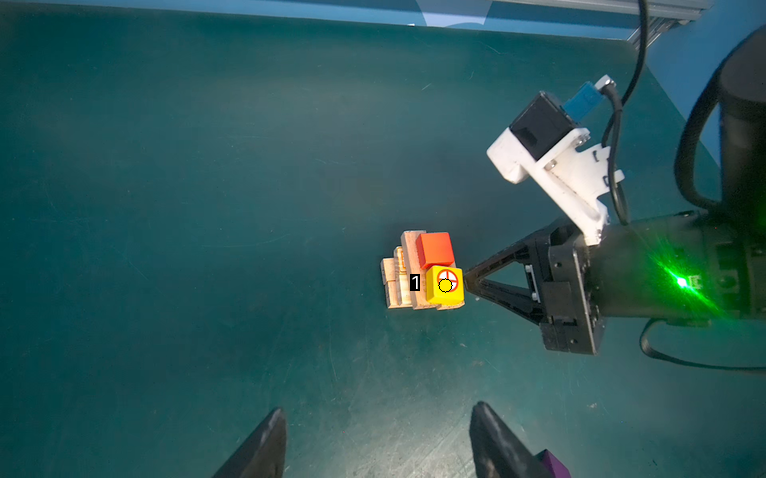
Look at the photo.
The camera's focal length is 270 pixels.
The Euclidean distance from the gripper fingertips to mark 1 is 162 mm.
